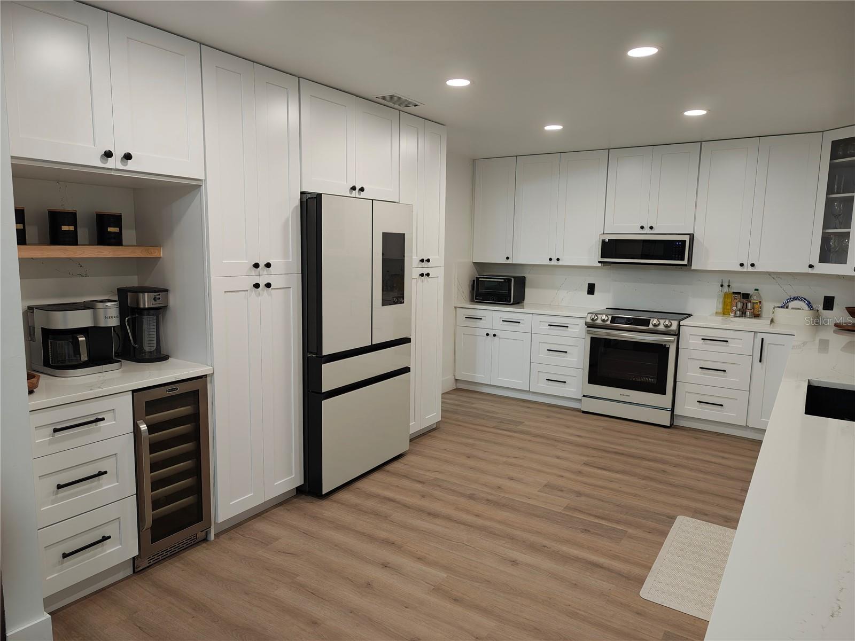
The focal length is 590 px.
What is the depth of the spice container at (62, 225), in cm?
274.6
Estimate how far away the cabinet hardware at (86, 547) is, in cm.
244.9
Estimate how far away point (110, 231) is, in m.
2.778
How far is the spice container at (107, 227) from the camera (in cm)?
283.5
